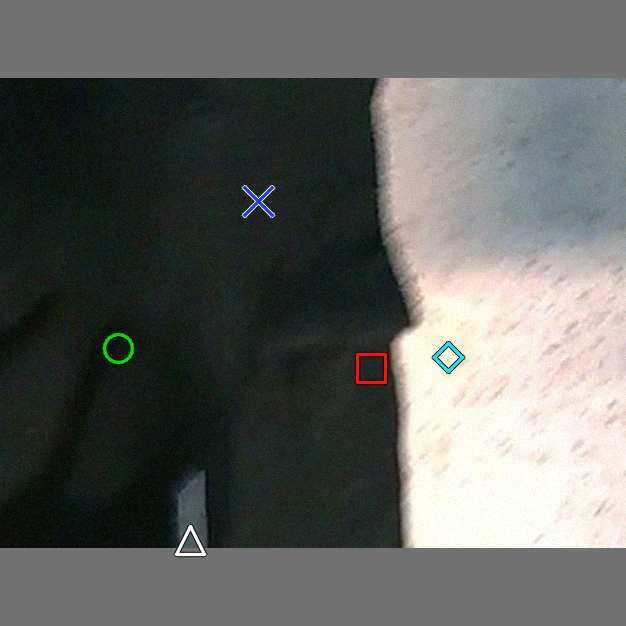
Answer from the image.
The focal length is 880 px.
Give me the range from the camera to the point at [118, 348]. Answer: Its depth is about 20 centimeters.
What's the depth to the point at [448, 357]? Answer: Approximately 27 centimeters.
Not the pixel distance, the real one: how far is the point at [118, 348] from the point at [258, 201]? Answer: Close to 6 centimeters.
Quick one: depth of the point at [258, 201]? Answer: The depth is 23 centimeters.
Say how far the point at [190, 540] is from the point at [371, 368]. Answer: Approximately 8 centimeters.
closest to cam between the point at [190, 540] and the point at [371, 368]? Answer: Going with the point at [190, 540].
